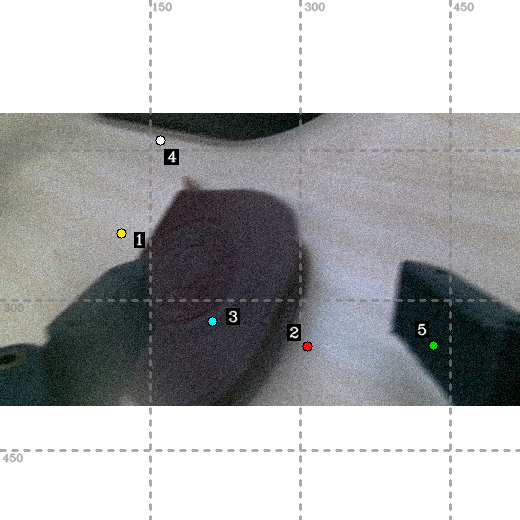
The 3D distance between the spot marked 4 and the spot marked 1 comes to 9 cm.
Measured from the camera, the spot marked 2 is 15 cm away.
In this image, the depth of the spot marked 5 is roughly 8 cm.
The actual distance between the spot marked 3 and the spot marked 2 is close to 4 cm.
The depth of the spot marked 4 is 26 cm.
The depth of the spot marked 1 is 22 cm.
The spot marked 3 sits 14 cm from the camera.
